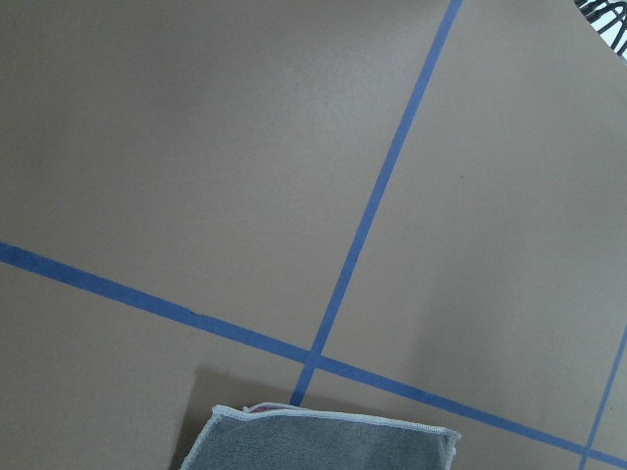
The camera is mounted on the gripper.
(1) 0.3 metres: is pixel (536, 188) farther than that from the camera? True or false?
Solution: True.
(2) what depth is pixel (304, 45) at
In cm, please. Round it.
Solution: 32 centimetres.
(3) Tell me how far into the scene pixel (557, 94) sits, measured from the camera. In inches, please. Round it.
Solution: 18 inches.
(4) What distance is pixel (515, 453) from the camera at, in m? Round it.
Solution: 0.46 metres.
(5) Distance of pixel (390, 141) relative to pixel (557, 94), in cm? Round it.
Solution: 21 centimetres.
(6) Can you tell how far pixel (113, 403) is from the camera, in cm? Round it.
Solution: 28 centimetres.
